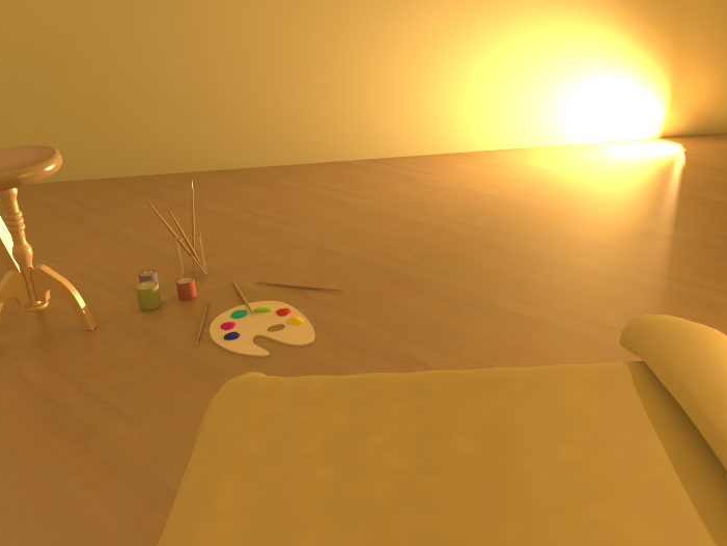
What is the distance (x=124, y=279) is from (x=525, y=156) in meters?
1.91

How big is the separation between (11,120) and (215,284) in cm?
188

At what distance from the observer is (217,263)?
326cm

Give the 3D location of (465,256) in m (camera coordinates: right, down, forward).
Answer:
(0.34, -0.05, 3.13)

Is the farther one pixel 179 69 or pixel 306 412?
pixel 179 69

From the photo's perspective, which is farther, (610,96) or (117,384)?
(610,96)

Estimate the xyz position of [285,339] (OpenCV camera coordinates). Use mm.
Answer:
(-225, 193, 2647)

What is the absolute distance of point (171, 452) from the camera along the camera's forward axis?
2.16 meters

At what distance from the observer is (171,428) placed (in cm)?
226

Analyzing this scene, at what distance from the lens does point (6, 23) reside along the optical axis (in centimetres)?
415

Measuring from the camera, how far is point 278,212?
373 centimetres

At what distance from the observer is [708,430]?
1.25 meters

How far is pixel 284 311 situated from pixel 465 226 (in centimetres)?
90

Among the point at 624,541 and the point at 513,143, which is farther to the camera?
the point at 513,143

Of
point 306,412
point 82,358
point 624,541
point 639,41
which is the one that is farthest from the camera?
point 639,41

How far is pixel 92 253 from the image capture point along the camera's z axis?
346 cm

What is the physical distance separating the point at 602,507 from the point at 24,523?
4.27 feet

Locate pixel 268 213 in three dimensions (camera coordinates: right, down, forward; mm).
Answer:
(-388, -242, 3726)

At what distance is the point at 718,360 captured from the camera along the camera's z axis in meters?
1.39

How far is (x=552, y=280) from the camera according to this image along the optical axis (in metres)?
2.89

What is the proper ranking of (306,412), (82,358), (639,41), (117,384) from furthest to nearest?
(639,41)
(82,358)
(117,384)
(306,412)

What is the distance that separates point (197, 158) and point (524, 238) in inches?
71.2

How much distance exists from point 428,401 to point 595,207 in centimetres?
219
